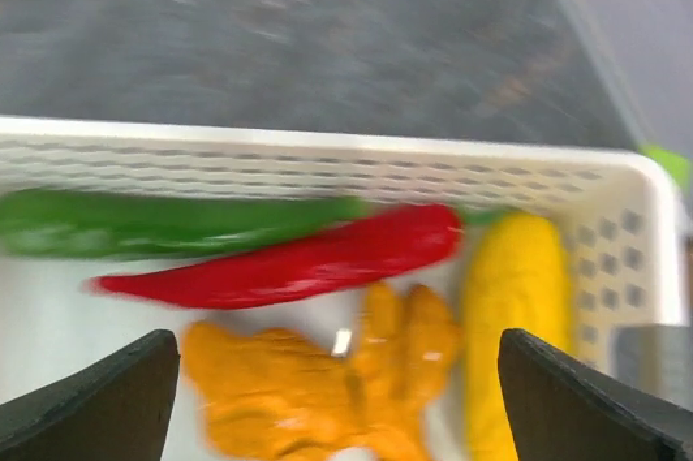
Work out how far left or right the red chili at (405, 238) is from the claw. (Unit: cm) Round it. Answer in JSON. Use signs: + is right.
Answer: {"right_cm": 3}
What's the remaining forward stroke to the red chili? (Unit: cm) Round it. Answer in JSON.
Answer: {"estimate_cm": 9}
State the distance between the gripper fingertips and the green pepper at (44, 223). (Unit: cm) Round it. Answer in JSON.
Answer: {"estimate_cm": 16}
